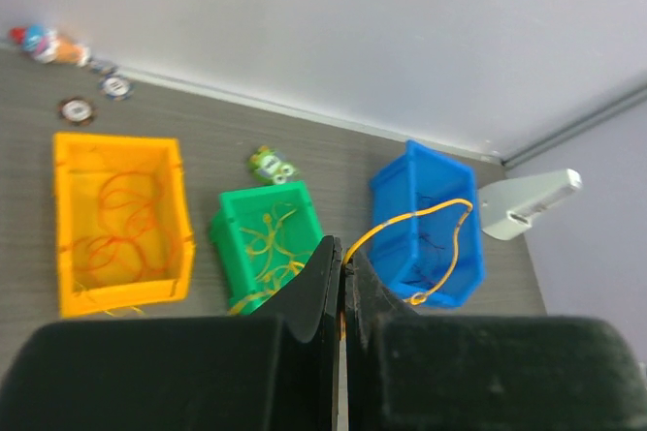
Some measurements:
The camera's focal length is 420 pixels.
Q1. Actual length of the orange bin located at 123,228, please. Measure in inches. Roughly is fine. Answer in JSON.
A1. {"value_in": 7}

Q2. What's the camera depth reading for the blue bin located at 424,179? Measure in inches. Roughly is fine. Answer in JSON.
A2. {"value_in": 30}

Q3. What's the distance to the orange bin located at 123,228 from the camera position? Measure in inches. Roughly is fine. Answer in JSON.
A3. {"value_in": 19}

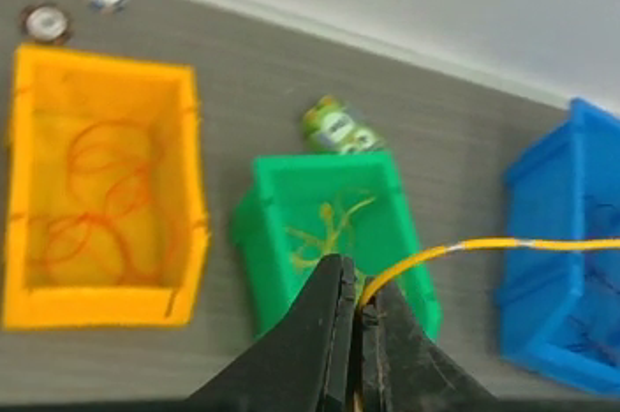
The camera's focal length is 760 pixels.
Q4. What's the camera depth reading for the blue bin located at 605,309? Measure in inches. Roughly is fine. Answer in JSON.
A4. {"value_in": 30}

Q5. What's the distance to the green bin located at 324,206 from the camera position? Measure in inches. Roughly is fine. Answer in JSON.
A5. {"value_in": 25}

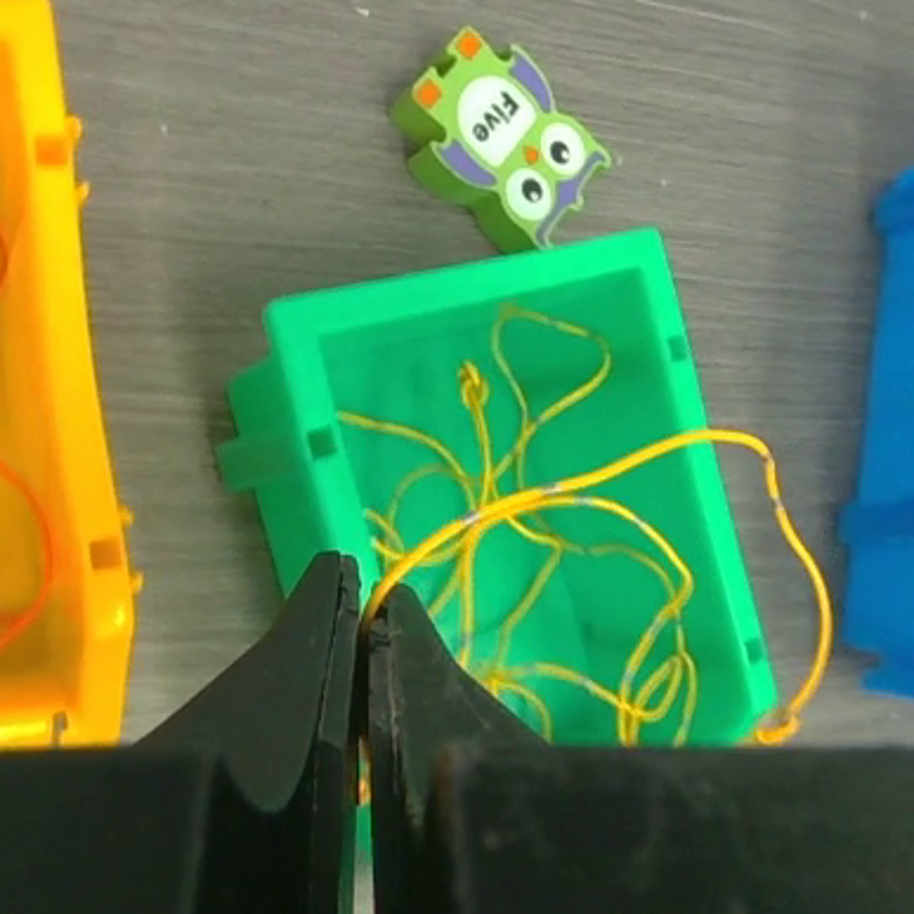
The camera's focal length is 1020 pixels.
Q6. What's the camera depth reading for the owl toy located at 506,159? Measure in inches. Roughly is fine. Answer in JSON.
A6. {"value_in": 13}

